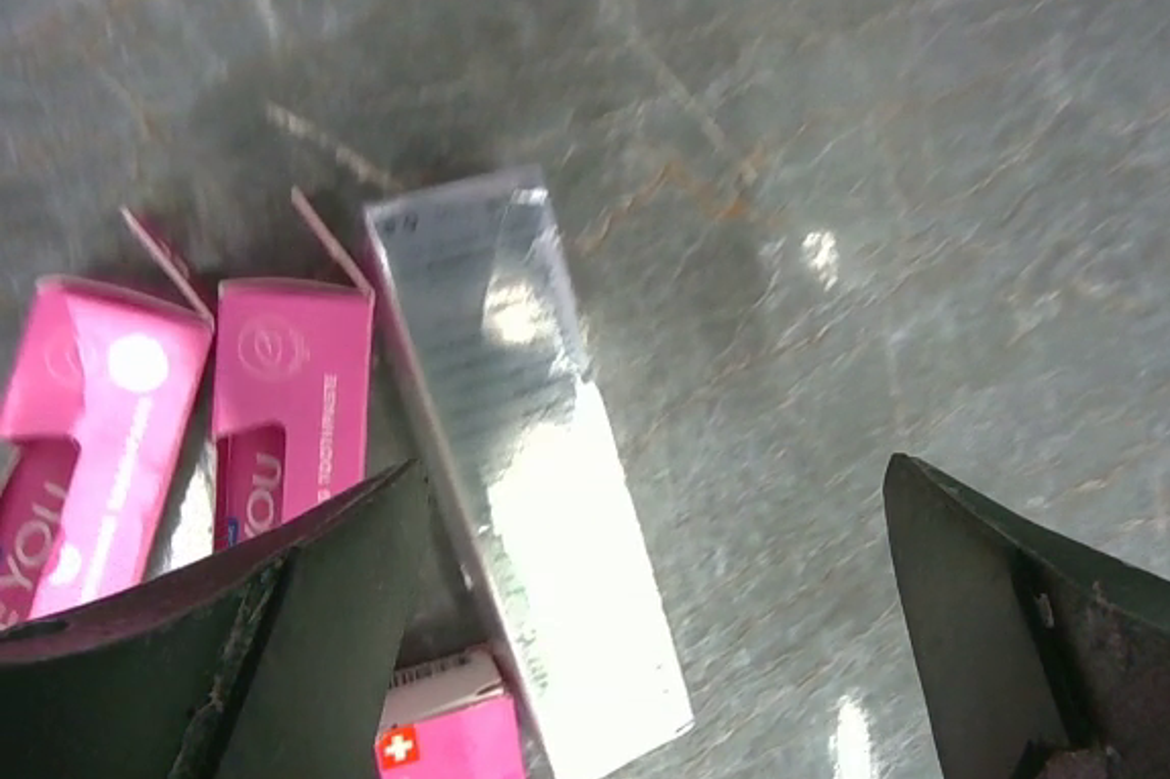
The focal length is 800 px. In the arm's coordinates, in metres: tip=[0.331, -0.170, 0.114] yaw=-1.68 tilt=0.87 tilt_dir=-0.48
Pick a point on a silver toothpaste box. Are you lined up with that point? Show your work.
Silver toothpaste box: pixel (477, 300)
Where the gripper would land if lowered straight down: (561, 432)
Gap right in the picture ~ -0.021 m
Gap up in the picture ~ 0.034 m
Picture right, in the arm's axes = (cos(yaw), sin(yaw)) = (cos(-1.68), sin(-1.68)) = (-0.109, -0.994)
Picture up, in the arm's axes = (-sin(yaw), cos(yaw)) = (0.994, -0.109)
Move = gap right * picture right + gap up * picture up = -0.021 * (-0.109, -0.994) + 0.034 * (0.994, -0.109) = (0.036, 0.017) m
Goal = tip + move = (0.331, -0.170) + (0.036, 0.017) = (0.367, -0.153) m
Length of the move = sqrt(0.036**2 + 0.017**2) = 0.040 m
Lined up (within 0.02 m)? 0.040 >= 0.02, so no
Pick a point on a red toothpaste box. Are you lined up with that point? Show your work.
Red toothpaste box: pixel (292, 378)
Where the gripper would land if lowered straight down: (561, 432)
Gap right in the picture ~ -0.063 m
Gap up in the picture ~ 0.016 m
Picture right, in the arm's axes = (cos(yaw), sin(yaw)) = (cos(-1.68), sin(-1.68)) = (-0.109, -0.994)
Picture up, in the arm's axes = (-sin(yaw), cos(yaw)) = (0.994, -0.109)
Move = gap right * picture right + gap up * picture up = -0.063 * (-0.109, -0.994) + 0.016 * (0.994, -0.109) = (0.023, 0.061) m
Goal = tip + move = (0.331, -0.170) + (0.023, 0.061) = (0.354, -0.109) m
Length of the move = sqrt(0.023**2 + 0.061**2) = 0.065 m
Lined up (within 0.02 m)? 0.065 >= 0.02, so no
